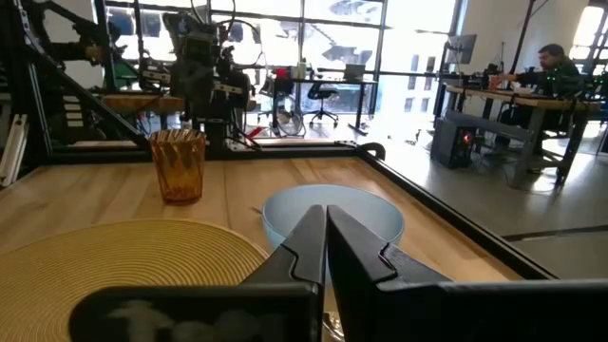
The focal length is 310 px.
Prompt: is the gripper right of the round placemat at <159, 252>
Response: yes

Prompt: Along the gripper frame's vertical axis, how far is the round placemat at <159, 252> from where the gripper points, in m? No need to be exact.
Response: down: 0.18 m

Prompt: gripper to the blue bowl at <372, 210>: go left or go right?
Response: right

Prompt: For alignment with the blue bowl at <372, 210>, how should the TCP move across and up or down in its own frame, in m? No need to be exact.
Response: right: 0.09 m, down: 0.15 m

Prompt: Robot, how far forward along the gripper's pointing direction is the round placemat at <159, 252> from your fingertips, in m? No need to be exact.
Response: 0.23 m

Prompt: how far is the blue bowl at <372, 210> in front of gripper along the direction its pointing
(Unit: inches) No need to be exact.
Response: 11 in

